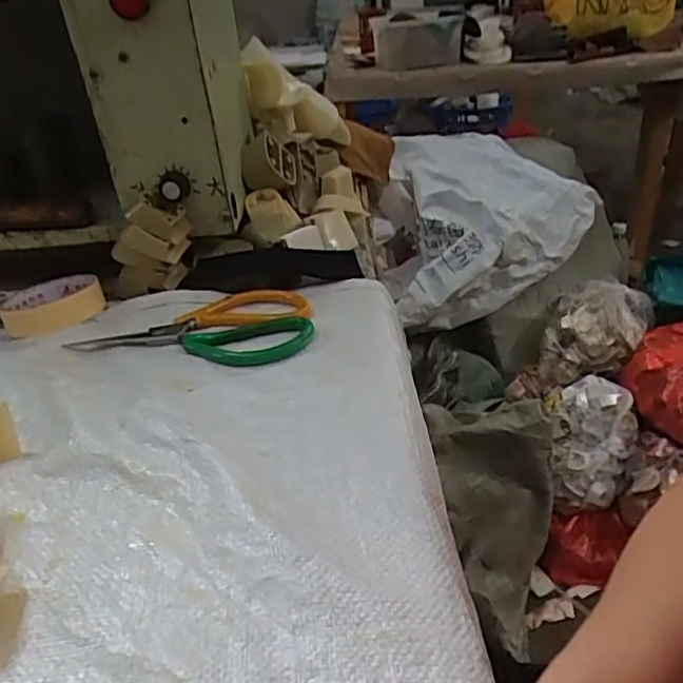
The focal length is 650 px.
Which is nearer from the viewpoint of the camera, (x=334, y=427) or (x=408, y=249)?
(x=334, y=427)

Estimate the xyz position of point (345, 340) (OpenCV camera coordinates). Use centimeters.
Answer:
(0.3, 0.0, 50.5)

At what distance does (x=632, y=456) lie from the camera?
1.11m

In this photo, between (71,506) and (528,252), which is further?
(528,252)

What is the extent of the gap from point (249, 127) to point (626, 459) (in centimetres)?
83.6

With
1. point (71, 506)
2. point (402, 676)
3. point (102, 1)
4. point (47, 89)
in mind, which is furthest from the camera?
point (47, 89)

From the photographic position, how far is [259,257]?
1.924 feet

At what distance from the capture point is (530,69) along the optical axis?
58.95 inches

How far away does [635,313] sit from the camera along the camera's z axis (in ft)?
4.09

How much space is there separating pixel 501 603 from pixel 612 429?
1.148 feet

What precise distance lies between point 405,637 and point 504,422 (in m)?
0.72

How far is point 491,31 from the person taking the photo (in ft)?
5.51

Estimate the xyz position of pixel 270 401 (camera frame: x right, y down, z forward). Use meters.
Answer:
(-0.048, 0.040, 0.441)

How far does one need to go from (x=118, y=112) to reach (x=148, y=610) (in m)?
0.41

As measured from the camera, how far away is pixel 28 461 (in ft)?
1.36

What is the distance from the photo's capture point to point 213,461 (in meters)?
0.38

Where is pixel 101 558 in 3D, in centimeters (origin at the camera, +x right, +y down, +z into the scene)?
(-12.4, 11.2, 33.7)

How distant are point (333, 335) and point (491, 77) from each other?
1348 millimetres

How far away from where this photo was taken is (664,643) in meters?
0.22

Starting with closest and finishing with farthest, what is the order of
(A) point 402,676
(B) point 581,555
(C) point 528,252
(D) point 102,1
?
(A) point 402,676, (D) point 102,1, (B) point 581,555, (C) point 528,252

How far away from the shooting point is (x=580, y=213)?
4.319 ft

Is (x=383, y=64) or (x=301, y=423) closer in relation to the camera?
(x=301, y=423)

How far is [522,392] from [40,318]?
0.94m
